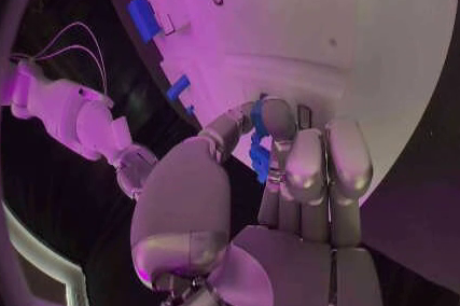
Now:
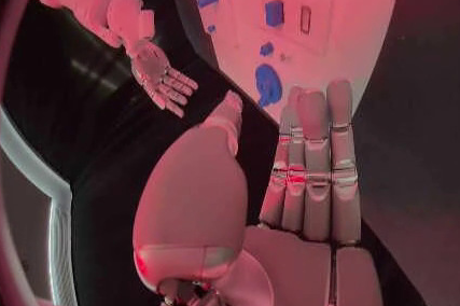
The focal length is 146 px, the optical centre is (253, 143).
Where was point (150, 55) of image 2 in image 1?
[134, 159]
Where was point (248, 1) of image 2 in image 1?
[225, 88]
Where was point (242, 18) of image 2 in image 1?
[223, 104]
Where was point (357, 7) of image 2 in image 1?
[376, 107]
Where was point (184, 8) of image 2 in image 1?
[159, 80]
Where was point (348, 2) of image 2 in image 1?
[365, 102]
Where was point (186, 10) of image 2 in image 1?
[161, 83]
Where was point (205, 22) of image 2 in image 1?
[182, 101]
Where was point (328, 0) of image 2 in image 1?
[335, 99]
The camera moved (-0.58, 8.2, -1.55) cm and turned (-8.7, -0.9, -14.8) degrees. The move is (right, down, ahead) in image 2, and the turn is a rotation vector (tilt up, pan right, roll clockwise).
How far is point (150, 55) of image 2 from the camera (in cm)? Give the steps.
Match in image 1: (134, 159)
Lens distortion: too large to triangulate
Depth by eye ≈ 23.5 cm
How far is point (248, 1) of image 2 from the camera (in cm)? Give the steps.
Match in image 1: (225, 88)
Lens distortion: too large to triangulate
Depth by eye ≈ 17.6 cm
